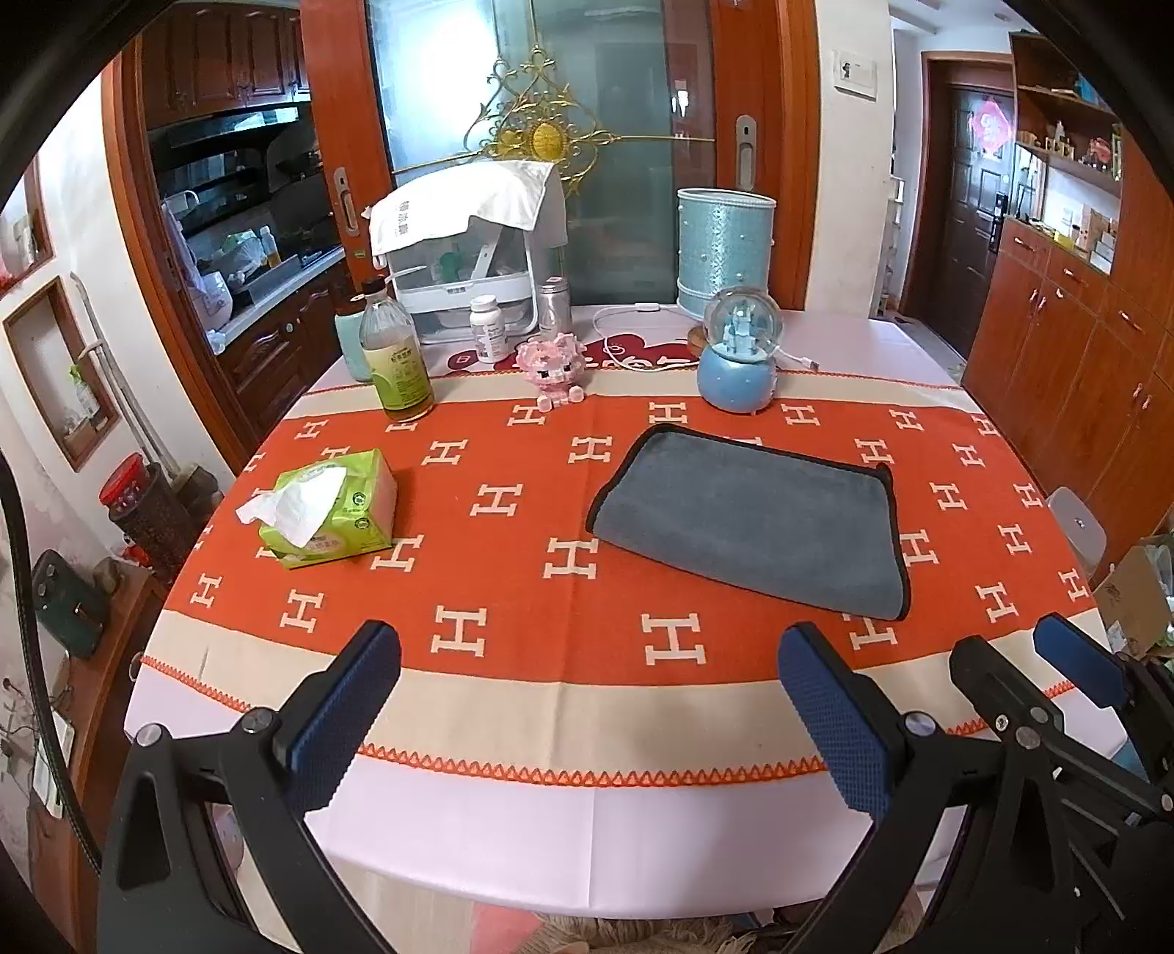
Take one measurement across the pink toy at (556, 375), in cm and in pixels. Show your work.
Real size ≈ 8.6 cm
Opposite edges: (546, 340), (565, 405)
Size in pixels = √((565 − 546)² + (405 − 340)²) = 68 px
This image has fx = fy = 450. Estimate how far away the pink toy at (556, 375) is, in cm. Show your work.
Depth = focal length × real size / size in pixels = 450 × 8.6 / 68 = 56.9 cm
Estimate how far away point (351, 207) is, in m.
0.682
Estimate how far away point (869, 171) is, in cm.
54.4
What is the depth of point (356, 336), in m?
0.609
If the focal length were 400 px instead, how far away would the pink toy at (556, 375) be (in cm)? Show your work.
Depth = focal length × real size / size in pixels = 400 × 8.6 / 68 = 50.6 cm
